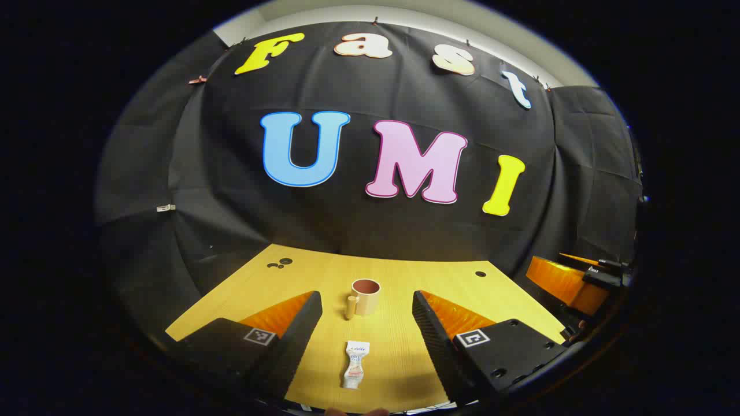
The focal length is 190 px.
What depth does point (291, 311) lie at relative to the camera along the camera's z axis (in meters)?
0.10

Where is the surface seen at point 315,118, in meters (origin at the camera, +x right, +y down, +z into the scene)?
(-0.188, -0.381, 0.553)

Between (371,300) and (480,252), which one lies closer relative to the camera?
(371,300)

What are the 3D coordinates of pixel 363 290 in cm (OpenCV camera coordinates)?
(-1.6, 24.5, 47.6)

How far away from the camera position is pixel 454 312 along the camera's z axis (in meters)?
0.10

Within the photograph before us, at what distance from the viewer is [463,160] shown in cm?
61.1

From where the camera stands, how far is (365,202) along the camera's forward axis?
670mm

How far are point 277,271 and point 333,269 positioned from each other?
0.21 m

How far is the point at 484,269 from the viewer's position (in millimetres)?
731

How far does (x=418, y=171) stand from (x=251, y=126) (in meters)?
0.68

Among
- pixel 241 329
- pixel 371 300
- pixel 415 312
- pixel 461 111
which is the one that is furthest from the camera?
pixel 461 111

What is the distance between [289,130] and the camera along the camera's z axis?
56.3cm

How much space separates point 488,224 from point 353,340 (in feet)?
2.39

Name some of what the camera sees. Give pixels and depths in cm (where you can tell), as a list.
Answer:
- white toothpaste tube [355,364]
- yellow desktop [404,278]: 65.0 cm
- tan cup [365,295]: 41.8 cm

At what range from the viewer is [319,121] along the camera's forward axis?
55.8 cm

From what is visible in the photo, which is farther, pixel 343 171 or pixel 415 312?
pixel 343 171

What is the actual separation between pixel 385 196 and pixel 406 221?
0.14 metres

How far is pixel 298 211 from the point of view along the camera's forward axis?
68.3cm
